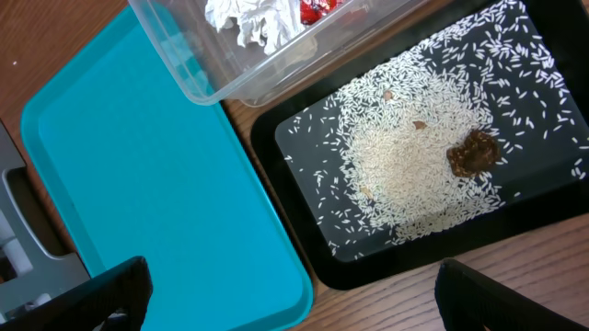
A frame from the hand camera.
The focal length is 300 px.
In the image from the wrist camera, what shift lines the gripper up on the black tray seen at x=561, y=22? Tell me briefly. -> Just 214 mm to the right and 76 mm up.
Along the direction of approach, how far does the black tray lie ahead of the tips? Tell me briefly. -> About 192 mm, forward only.
